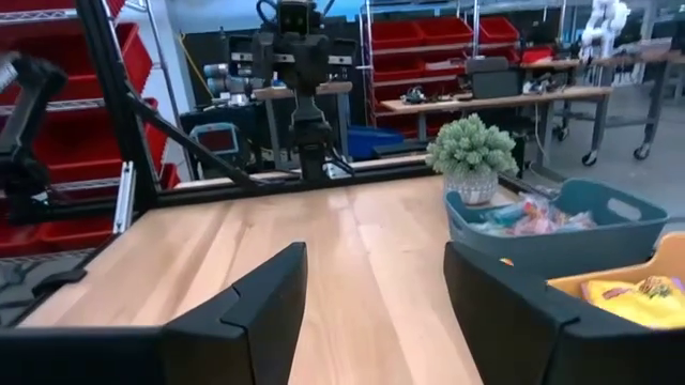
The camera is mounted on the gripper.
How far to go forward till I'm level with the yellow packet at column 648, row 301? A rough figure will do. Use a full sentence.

Along where the gripper points, the separation between its tips and the yellow packet at column 648, row 301 is 5 inches.

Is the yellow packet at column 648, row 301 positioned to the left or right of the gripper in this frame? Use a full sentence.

Horizontally, the yellow packet at column 648, row 301 is offset from the gripper to the right.

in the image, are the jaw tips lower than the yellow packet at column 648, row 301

No.

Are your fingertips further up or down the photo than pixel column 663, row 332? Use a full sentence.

In the photo, the fingertips appear further up.

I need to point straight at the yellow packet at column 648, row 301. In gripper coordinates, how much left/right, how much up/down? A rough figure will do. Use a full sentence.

It's 9 inches to the right and 5 inches down in the gripper's frame.

